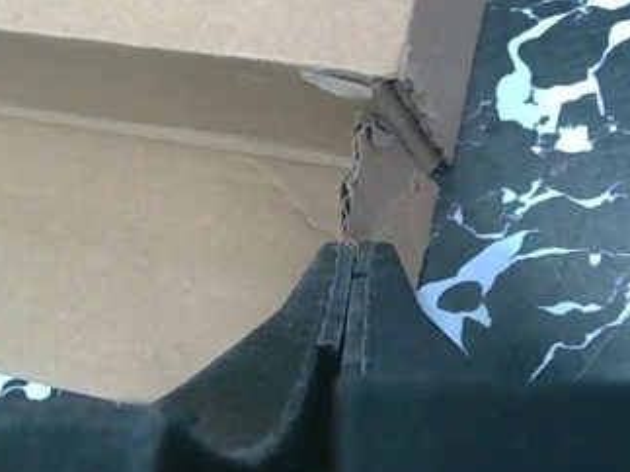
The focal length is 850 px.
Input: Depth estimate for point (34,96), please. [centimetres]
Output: 19.8 cm.
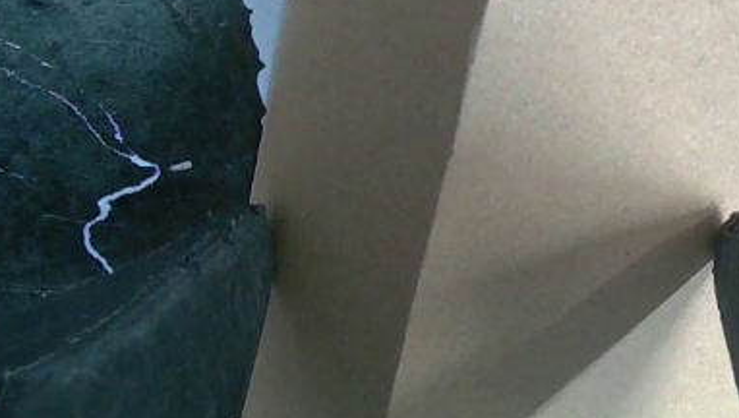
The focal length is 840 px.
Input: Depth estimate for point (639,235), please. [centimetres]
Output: 12.8 cm.
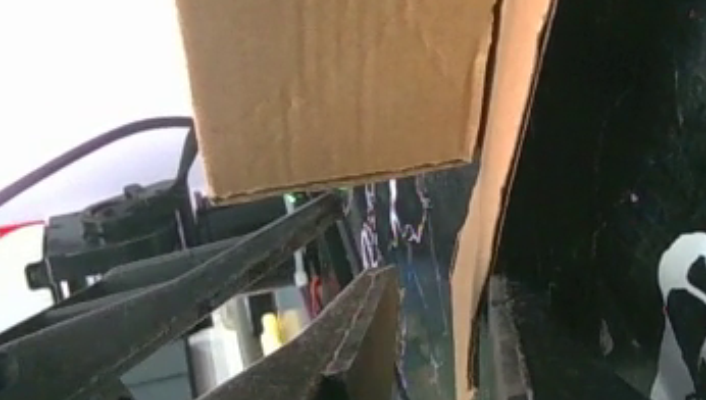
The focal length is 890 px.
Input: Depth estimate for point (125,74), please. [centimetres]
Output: 79.4 cm.
